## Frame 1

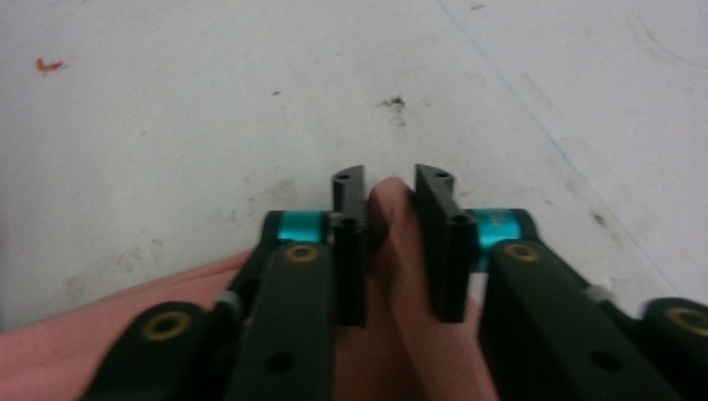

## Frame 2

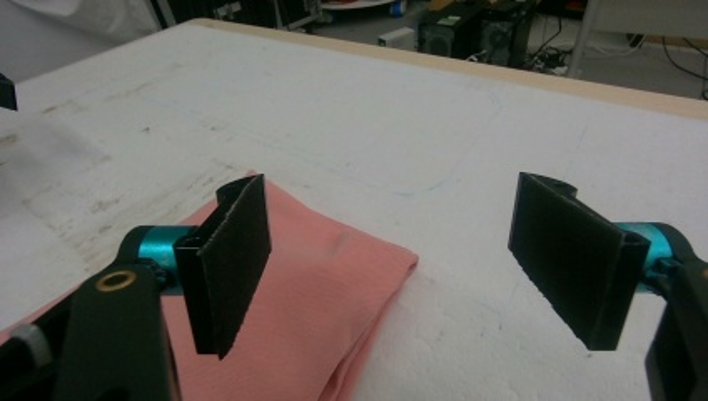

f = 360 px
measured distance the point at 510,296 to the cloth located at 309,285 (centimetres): 11.0
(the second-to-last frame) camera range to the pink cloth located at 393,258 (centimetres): 9.0
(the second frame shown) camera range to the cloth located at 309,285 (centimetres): 20.8
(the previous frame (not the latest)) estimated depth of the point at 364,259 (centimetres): 7.6
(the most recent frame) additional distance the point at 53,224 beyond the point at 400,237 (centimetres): 4.2
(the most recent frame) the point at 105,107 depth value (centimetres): 42.4
